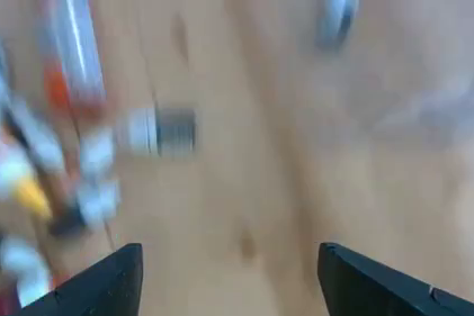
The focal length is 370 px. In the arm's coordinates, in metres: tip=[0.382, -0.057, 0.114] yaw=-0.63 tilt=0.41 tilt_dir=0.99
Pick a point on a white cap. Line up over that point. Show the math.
White cap: pixel (97, 144)
Where the gripper would land: (226, 241)
Offset right in the picture ≈ -0.078 m
Offset up in the picture ≈ 0.059 m
Picture right, in the arm's axes = (cos(yaw), sin(yaw)) = (cos(-0.63), sin(-0.63)) = (0.808, -0.589)
Picture up, in the arm's axes = (-sin(yaw), cos(yaw)) = (0.589, 0.808)
Move = offset right × picture right + offset up × picture up = -0.078 × (0.808, -0.589) + 0.059 × (0.589, 0.808) = (-0.028, 0.094) m
Goal = tip + move = (0.382, -0.057) + (-0.028, 0.094) = (0.354, 0.037) m
Distance to move = √((-0.028)² + 0.094²) = 0.098 m
Lined up to begin with (within 0.02 m)? 0.098 ≥ 0.02, so no
